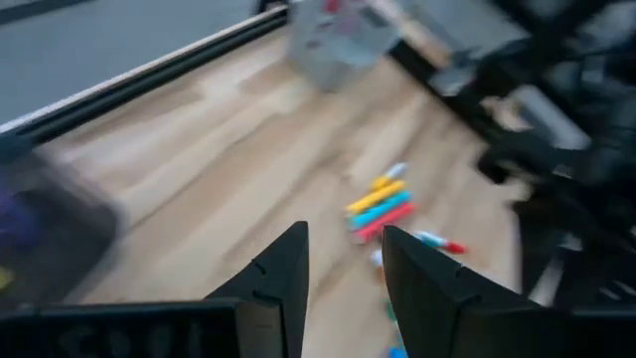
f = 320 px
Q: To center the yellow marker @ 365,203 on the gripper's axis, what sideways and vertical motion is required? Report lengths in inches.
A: right 2.1 in, then down 5.2 in
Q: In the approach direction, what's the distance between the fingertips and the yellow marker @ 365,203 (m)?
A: 0.332 m
